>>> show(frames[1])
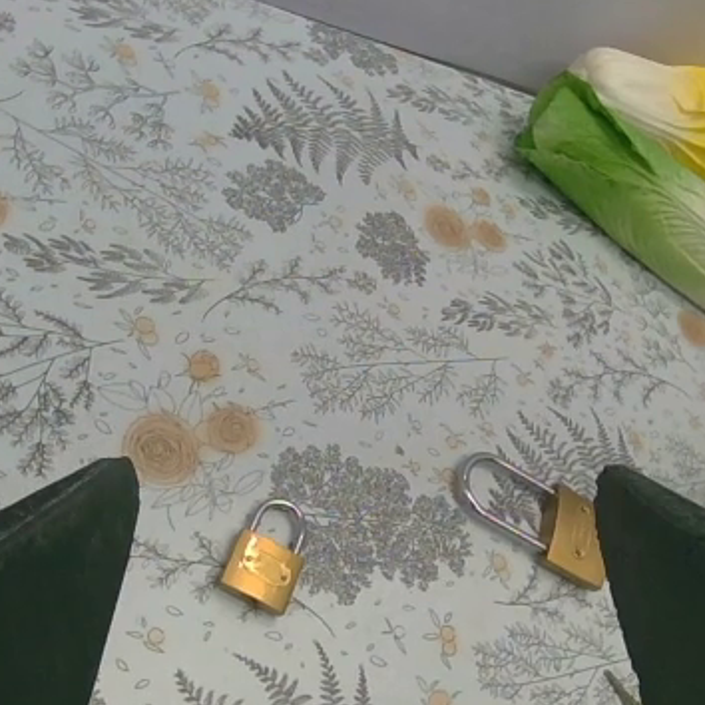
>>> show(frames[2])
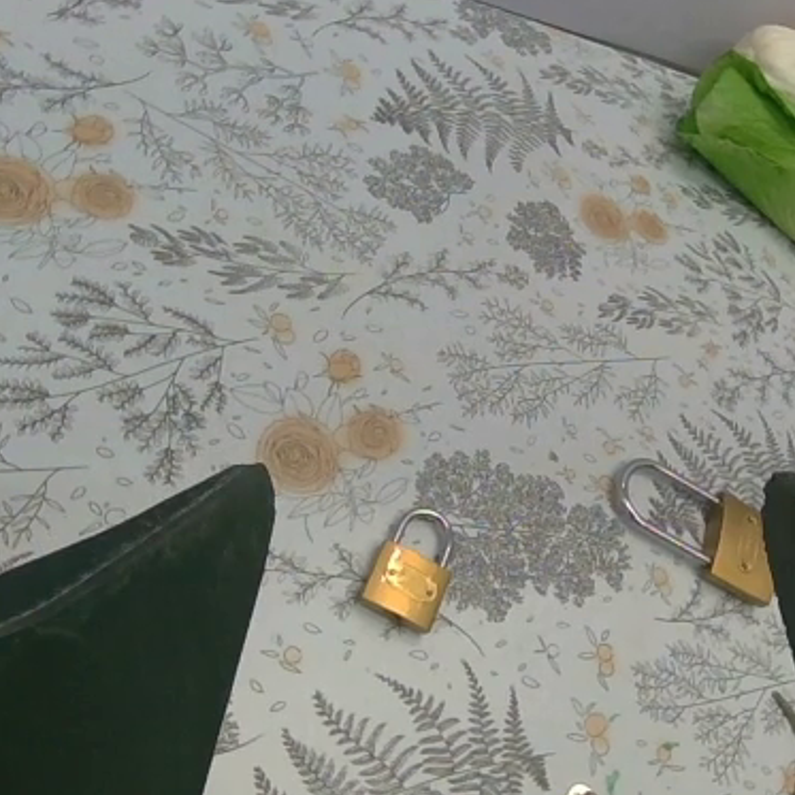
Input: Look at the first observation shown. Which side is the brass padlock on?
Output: right
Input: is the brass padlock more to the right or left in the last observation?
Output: right
